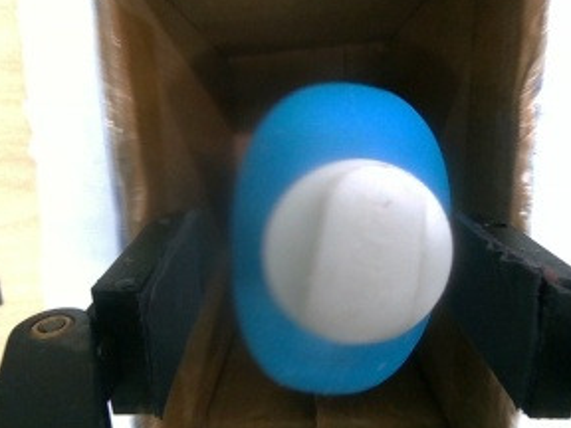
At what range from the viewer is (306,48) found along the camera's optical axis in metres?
0.244

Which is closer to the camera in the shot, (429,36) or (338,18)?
(429,36)

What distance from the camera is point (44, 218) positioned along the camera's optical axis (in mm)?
286

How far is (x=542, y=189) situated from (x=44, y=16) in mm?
323

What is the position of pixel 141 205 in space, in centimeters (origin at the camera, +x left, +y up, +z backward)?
(3.2, 0.2, -9.5)

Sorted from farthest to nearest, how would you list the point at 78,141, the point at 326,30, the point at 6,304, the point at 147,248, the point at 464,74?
the point at 6,304, the point at 78,141, the point at 326,30, the point at 464,74, the point at 147,248

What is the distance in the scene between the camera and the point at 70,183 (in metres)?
0.275

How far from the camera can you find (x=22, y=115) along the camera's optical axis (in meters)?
0.284

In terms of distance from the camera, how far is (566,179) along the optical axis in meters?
0.260

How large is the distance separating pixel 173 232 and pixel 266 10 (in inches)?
4.25

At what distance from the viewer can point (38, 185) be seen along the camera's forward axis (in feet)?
0.917

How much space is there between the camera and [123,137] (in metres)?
0.103

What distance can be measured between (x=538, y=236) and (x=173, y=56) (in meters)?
0.240

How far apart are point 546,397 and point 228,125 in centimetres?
19.5

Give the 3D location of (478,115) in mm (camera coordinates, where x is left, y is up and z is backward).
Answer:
(-53, 27, -118)

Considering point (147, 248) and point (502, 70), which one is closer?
point (147, 248)

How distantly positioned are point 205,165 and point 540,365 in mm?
139

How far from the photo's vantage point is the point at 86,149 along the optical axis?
0.888 ft

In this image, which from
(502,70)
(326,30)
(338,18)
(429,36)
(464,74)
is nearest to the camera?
(502,70)

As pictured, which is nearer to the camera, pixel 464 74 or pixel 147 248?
pixel 147 248

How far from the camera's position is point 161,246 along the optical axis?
8.2cm

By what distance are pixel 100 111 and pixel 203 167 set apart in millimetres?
134

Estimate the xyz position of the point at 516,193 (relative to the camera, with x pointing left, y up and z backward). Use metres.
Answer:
(-0.048, 0.004, -0.089)
